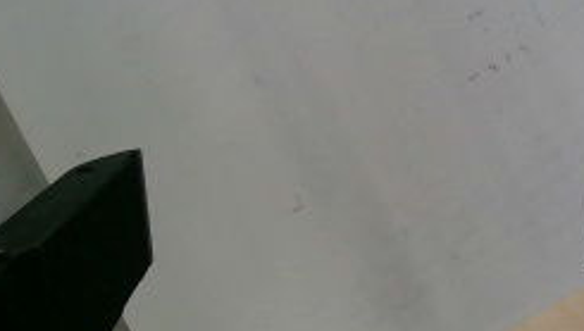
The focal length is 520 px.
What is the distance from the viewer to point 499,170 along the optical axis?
250 millimetres

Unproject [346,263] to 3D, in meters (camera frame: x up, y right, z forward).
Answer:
(-0.047, 0.027, 0.254)

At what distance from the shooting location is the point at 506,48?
24.8cm

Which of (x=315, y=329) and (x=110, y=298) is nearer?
(x=110, y=298)

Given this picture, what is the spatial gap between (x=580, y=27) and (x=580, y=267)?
119 millimetres

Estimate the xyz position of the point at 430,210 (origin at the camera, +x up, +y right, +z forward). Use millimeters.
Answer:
(-22, 68, 252)

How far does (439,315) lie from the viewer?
0.828 feet

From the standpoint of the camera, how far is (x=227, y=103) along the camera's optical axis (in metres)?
0.255

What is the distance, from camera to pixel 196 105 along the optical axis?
0.256m

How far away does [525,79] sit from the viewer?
0.248m

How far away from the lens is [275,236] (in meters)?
0.255

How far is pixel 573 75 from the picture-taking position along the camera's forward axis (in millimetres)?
247

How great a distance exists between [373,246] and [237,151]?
81 millimetres

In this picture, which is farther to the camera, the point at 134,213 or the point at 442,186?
the point at 442,186

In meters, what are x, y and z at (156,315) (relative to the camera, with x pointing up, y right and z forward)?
(-0.073, -0.066, 0.259)

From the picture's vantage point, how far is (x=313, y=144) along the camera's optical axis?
25.4 centimetres

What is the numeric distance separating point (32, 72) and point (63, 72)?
0.050 ft

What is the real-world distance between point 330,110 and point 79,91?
123mm

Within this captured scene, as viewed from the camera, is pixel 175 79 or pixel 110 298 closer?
pixel 110 298

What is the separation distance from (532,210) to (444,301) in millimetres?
62
